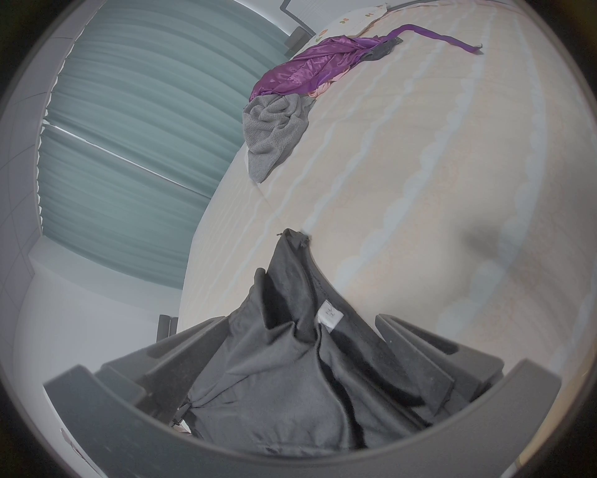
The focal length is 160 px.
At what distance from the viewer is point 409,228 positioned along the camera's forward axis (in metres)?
0.10

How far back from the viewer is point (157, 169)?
1.12 metres

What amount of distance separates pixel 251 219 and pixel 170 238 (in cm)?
189.1

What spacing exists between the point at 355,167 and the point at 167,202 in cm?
186.5

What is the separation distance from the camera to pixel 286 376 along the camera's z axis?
11.0cm

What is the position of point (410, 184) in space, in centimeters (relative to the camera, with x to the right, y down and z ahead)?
(8.7, -4.2, 10.6)

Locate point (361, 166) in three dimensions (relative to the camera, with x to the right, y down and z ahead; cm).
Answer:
(6.4, -7.4, 14.9)

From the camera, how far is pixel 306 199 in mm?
200

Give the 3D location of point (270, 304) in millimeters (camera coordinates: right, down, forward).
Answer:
(-28, 66, 156)

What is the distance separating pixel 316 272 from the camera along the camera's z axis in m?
0.15

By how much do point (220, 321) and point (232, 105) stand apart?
1621mm

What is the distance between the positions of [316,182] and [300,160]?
7.9 centimetres

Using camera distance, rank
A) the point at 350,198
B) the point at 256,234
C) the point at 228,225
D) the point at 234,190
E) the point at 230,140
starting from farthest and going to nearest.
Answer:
the point at 230,140 → the point at 234,190 → the point at 228,225 → the point at 256,234 → the point at 350,198

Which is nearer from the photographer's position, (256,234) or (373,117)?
(373,117)

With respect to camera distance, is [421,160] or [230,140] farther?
[230,140]

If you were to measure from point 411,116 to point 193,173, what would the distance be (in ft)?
5.54

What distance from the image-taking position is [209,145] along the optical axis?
120.2 centimetres

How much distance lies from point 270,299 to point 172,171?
169.7 centimetres

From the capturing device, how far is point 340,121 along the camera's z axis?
20.0cm

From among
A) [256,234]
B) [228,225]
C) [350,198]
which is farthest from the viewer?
[228,225]

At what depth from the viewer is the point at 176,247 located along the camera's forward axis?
66.37 inches

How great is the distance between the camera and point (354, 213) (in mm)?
140

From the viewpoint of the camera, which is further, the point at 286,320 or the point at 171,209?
the point at 171,209
